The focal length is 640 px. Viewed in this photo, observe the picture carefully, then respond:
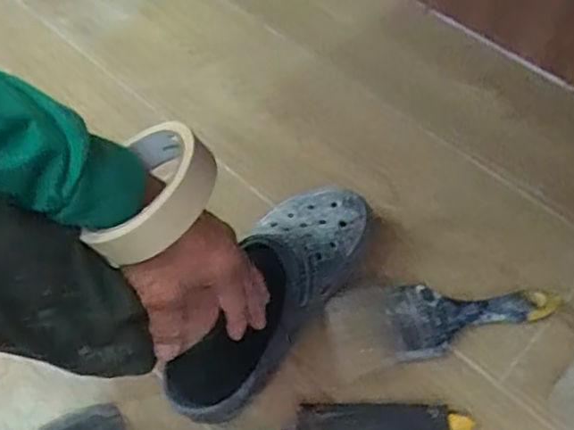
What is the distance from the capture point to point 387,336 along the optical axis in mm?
569

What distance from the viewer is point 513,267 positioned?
0.632 m

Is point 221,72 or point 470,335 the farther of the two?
point 221,72

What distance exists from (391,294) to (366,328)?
0.041 meters

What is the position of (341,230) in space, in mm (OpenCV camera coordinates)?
(51, 15, 600)

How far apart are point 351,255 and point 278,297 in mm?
87

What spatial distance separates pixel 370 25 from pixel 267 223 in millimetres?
351

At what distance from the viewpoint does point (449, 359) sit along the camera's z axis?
0.566 metres

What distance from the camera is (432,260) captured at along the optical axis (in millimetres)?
633

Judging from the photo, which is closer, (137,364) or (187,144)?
(187,144)

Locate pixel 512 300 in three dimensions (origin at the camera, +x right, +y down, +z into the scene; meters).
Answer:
(0.212, 0.080, 0.592)

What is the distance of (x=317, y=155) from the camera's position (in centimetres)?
71.7

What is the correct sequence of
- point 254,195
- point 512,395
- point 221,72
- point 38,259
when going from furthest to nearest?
point 221,72 → point 254,195 → point 512,395 → point 38,259

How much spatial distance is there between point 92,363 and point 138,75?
49.1 cm

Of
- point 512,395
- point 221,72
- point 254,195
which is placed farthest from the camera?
point 221,72

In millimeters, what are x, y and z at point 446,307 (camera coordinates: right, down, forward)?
(149, 86, 591)

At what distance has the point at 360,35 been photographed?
0.833 m

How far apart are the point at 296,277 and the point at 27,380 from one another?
258 mm

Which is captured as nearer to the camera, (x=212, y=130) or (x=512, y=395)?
(x=512, y=395)

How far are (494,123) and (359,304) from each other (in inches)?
12.63

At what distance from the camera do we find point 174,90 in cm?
84.8

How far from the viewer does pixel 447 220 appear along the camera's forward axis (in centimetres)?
64.8

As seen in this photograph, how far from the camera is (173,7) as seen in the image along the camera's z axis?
2.529ft
